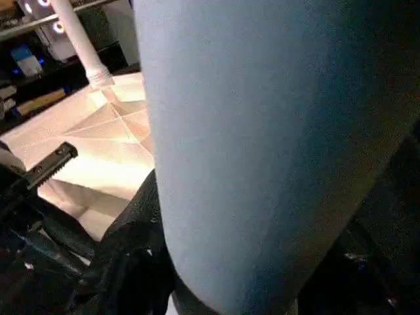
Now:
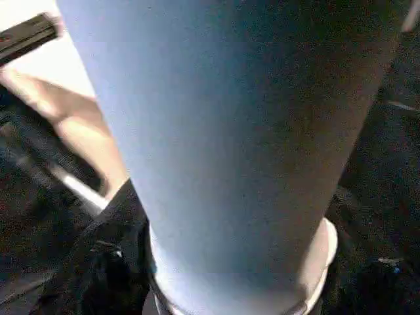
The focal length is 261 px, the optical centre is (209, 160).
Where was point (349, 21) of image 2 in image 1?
on the gripper
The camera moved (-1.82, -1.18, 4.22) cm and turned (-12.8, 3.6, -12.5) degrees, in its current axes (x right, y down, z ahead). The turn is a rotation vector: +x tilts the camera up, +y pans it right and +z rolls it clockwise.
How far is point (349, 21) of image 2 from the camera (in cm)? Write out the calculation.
Same point in image 1: it moves with the camera, so can't triangulate
Estimated depth ≈ 3.3 cm
